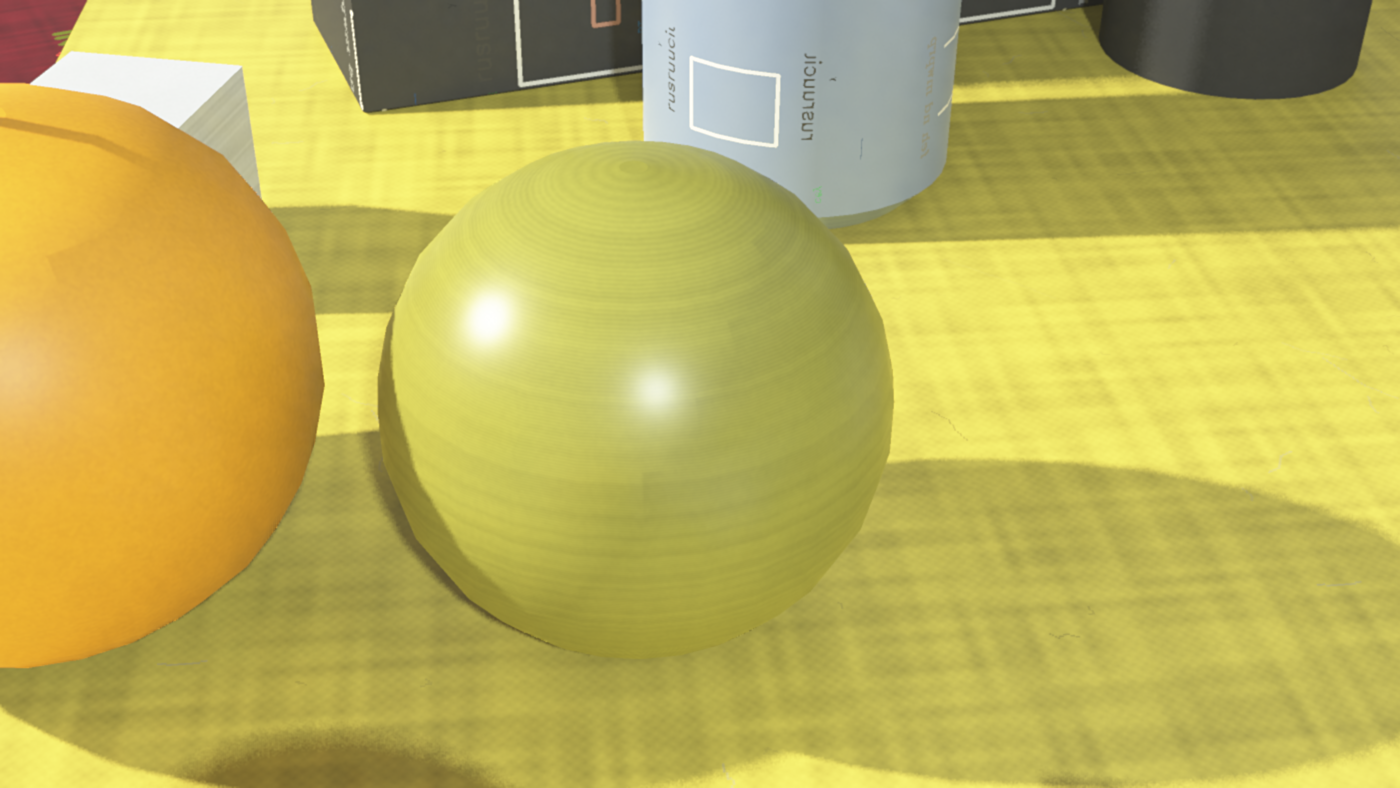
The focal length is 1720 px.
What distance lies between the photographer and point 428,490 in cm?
20.4

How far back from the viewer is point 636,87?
390 millimetres

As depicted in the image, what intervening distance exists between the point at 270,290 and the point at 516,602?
0.049 metres

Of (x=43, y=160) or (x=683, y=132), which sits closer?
(x=43, y=160)

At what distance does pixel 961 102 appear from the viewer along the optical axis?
38.5cm

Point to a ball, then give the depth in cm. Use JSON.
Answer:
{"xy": [635, 399], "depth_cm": 19.1}

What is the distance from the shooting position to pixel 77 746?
8.59 inches

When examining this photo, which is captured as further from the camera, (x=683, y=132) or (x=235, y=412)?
(x=683, y=132)

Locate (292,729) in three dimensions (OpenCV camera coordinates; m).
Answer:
(-0.052, 0.043, 0.221)

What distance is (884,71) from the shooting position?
31.3 centimetres

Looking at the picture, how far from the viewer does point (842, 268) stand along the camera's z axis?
211 mm

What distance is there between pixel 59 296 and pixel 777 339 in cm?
8.0

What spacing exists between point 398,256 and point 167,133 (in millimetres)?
108

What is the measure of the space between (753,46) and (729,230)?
116 mm

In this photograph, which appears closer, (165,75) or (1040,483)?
(1040,483)

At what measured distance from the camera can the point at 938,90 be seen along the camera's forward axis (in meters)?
0.326

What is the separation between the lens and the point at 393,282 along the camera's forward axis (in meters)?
0.316

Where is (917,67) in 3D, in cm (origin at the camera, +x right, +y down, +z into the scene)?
(4.0, -6.0, 31.7)
